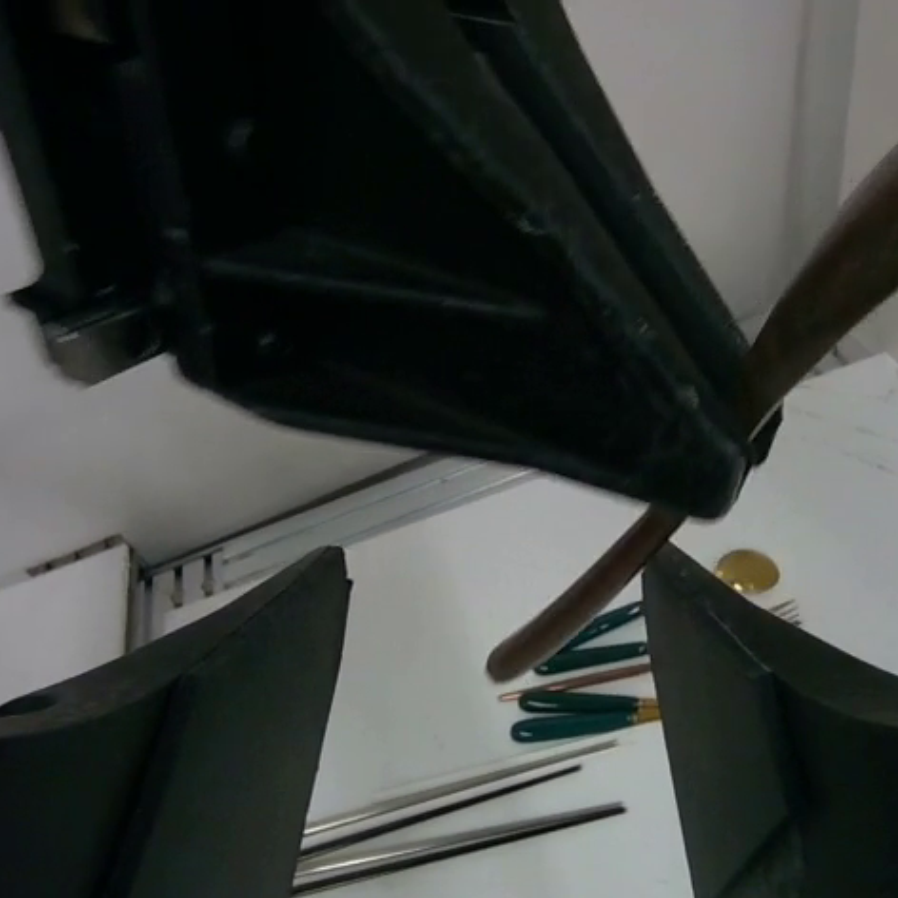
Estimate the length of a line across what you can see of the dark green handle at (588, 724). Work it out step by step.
Physical size ≈ 8.3 cm
Edge pixels: (510, 732), (631, 720)
Size in the image = √((631 − 510)² + (732 − 720)²) = 122 px
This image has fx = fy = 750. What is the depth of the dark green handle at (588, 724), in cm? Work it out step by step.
Distance from the camera = focal length × physical size ÷ size in the image = 750 × 8.3 ÷ 122 = 51.0 cm
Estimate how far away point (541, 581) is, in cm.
60.0
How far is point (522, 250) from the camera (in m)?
0.092
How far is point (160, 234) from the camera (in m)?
0.105
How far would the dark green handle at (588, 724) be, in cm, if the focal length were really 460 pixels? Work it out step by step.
Distance from the camera = focal length × physical size ÷ size in the image = 460 × 8.3 ÷ 122 = 31.3 cm
